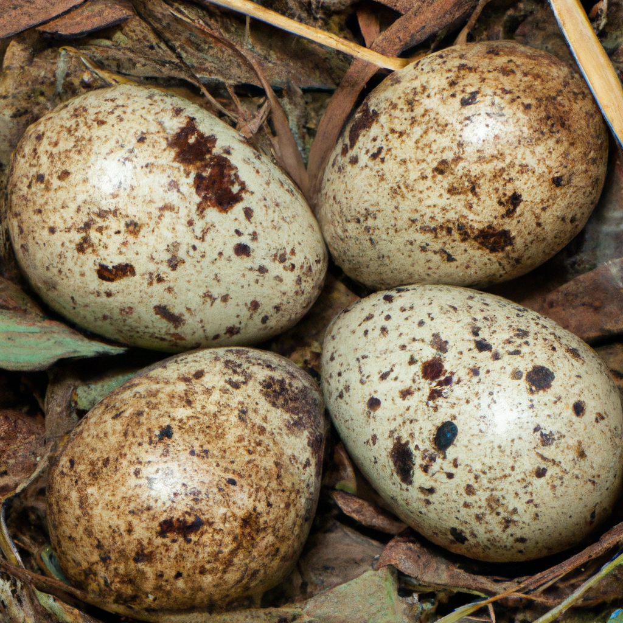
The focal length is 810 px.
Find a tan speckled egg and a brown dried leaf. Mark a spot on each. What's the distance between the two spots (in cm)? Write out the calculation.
Tan speckled egg: at (160, 225), depth ~ 7.9 cm
Brown dried leaf: at (437, 567), depth ~ 8.1 cm
Offset in the image plane ~ 4.4 cm
Depth offset = 8.1 - 7.9 = 0.2 cm
Straight-line distance = sqrt(offset in the image plane**2 + depth offset**2) = sqrt(4.4**2 + 0.2**2) = 4.4 cm
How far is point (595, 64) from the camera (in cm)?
8.2
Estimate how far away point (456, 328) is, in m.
0.078
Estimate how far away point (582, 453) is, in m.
0.074
